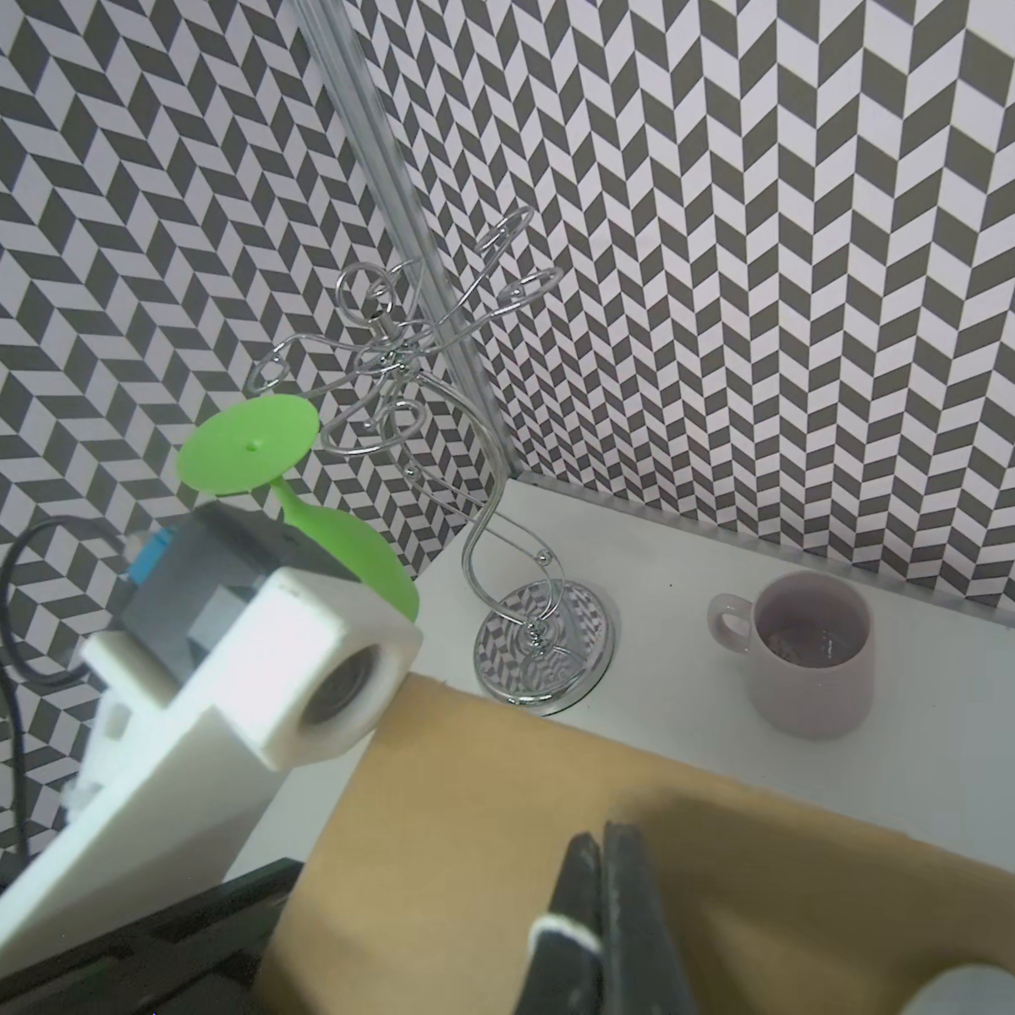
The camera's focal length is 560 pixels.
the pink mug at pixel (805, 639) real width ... 9.7cm
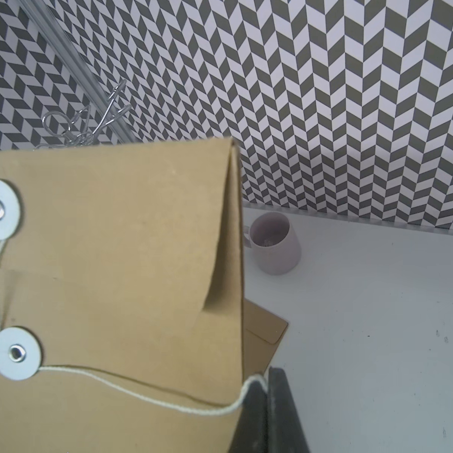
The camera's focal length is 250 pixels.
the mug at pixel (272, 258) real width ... 9.4cm
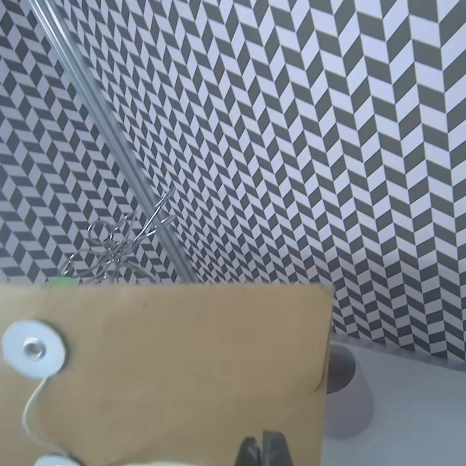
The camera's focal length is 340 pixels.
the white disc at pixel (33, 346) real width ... 2.7cm
